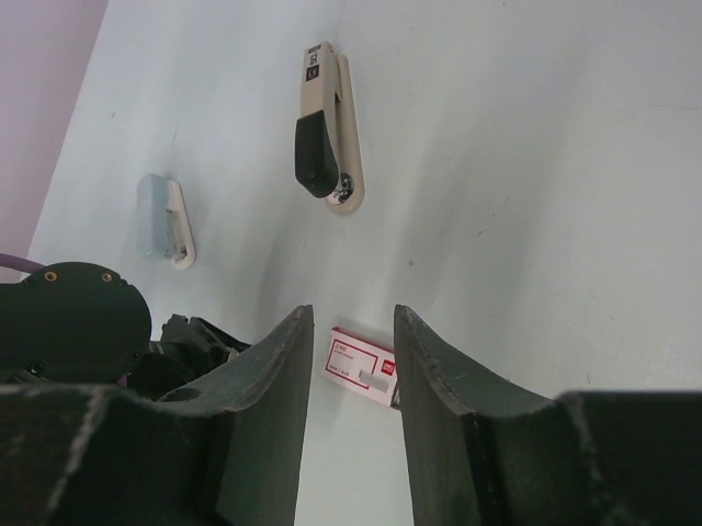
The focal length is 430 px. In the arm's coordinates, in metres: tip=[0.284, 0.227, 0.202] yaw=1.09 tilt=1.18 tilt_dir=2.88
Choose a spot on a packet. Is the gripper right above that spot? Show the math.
Packet: at (362, 367)
Spot straight below the gripper: (476, 340)
Gap right in the image ~ -0.084 m
Gap up in the image ~ -0.018 m
Image right, in the arm's axes = (cos(yaw), sin(yaw)) = (cos(1.09), sin(1.09)) = (0.462, 0.887)
Image up, in the arm's axes = (-sin(yaw), cos(yaw)) = (-0.887, 0.462)
Move = gap right * image right + gap up * image up = -0.084 * (0.462, 0.887) + (-0.018) * (-0.887, 0.462) = (-0.023, -0.083) m
New position = tip + move = (0.284, 0.227) + (-0.023, -0.083) = (0.261, 0.144) m
Distance to move = sqrt((-0.023)**2 + (-0.083)**2) = 0.086 m
Lined up (within 0.02 m)? 0.086 >= 0.02, so no
